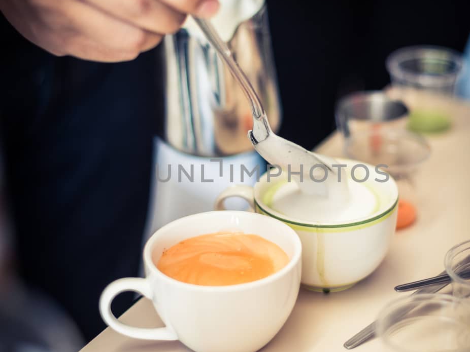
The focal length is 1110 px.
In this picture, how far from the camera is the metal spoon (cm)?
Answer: about 65.6 centimeters
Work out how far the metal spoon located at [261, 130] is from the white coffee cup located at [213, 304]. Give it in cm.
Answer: about 13.1 centimeters
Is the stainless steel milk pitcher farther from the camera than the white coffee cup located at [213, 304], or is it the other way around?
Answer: the stainless steel milk pitcher
